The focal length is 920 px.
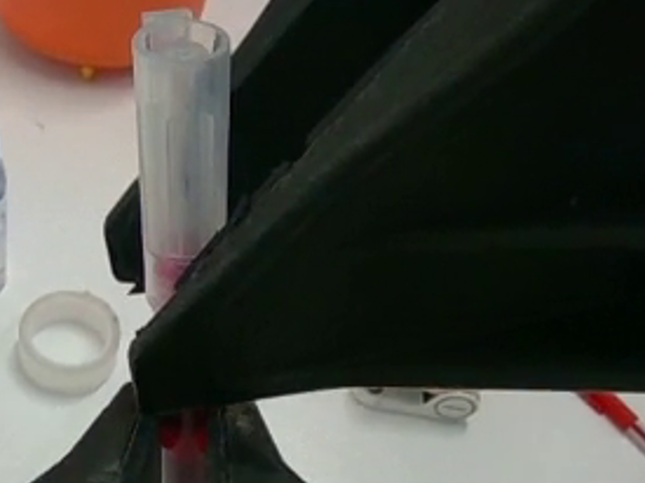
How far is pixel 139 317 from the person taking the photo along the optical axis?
47.8 centimetres

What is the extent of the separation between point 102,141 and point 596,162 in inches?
18.83

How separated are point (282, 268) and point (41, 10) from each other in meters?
0.488

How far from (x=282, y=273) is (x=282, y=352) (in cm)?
1.3

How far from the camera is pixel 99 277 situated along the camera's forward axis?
489 millimetres

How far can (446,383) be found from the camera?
124 millimetres

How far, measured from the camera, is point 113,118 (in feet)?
1.878

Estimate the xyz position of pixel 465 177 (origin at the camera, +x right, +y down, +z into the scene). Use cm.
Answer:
(1.6, -0.7, 10.8)

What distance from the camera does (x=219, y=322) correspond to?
0.114 m

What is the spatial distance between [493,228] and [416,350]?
2.0cm

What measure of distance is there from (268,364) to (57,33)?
48.6 cm

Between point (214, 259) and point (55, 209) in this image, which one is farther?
point (55, 209)

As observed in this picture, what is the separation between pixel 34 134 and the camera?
545 mm

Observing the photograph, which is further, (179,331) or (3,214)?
(3,214)

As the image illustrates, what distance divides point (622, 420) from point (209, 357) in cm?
44.5

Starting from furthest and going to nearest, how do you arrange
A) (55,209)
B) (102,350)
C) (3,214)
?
1. (55,209)
2. (102,350)
3. (3,214)

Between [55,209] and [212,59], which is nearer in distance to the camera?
[212,59]

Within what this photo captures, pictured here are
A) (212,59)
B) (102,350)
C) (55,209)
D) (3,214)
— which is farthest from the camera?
(55,209)

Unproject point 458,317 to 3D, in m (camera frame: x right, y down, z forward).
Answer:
(0.017, 0.010, 0.120)

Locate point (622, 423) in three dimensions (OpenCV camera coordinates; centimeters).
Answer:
(16.3, 10.0, 51.6)

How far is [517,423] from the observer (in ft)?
1.642

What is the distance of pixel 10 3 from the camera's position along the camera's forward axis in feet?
1.825

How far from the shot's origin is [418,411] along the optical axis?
0.485m
